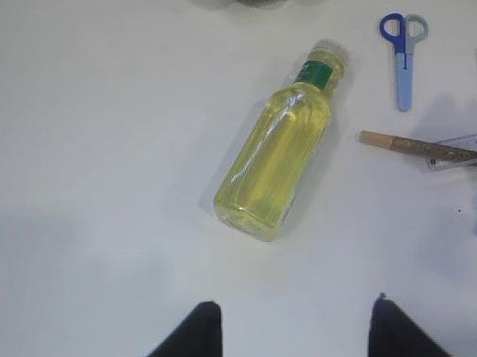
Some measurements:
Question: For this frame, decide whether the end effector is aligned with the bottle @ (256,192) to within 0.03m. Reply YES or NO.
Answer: NO

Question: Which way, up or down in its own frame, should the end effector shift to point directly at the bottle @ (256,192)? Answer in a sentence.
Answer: To aim directly at the bottle @ (256,192), the end effector must shift, in its own frame, down.

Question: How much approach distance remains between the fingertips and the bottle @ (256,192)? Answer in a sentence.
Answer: The gripper's remaining advance to be level with the bottle @ (256,192) is 26.6cm.

